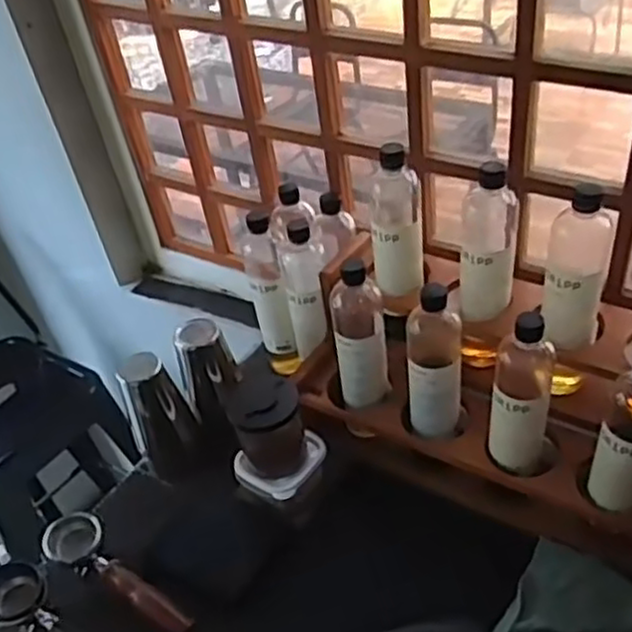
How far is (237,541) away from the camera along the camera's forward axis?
0.950 metres

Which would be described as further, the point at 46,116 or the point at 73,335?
the point at 73,335

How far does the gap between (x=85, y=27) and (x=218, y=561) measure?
828 mm

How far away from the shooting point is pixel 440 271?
38.75 inches

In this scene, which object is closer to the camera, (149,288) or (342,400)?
(342,400)

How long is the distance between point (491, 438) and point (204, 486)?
417 millimetres

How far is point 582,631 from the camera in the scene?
75.5cm

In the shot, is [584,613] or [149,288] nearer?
[584,613]

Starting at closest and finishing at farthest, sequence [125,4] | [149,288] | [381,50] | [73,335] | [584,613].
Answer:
1. [584,613]
2. [381,50]
3. [125,4]
4. [149,288]
5. [73,335]

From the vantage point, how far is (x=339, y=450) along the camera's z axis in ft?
3.275

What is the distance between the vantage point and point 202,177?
1220 millimetres

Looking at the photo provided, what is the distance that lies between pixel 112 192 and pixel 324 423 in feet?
2.110

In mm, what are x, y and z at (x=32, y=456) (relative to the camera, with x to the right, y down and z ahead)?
(-638, 323, 1624)

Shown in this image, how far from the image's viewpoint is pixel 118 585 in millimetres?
860

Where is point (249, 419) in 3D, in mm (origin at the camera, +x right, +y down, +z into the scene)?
(-80, 130, 871)

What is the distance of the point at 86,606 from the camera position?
85.3 cm

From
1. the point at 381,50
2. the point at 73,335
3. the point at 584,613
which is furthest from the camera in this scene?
the point at 73,335

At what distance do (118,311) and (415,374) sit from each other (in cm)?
80.9

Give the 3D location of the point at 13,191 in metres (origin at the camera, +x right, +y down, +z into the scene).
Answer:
(-0.577, -0.231, 1.442)

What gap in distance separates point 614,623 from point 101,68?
109.0 cm

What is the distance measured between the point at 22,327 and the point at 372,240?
0.902 m

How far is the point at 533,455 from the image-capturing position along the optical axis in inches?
33.18

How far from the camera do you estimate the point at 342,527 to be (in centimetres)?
101.0
